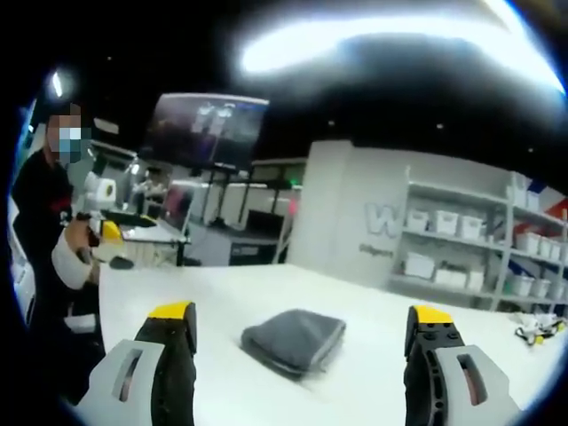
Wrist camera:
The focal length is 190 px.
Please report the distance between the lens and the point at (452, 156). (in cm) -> Approximately 205.3 centimetres.
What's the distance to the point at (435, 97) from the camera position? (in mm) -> Depth: 1405 millimetres.
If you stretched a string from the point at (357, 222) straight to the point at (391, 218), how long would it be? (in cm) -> Somewhere around 53.8 centimetres.
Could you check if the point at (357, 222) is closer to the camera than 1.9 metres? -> No
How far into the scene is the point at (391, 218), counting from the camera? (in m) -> About 2.511 metres.
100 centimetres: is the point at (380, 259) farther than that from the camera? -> Yes
